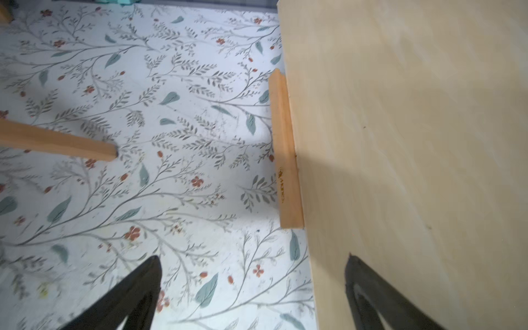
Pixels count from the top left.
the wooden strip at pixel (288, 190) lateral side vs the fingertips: right
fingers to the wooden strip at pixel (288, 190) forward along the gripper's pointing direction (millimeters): 104
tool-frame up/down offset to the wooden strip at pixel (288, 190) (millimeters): down 27
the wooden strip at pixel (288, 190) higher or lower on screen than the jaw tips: higher
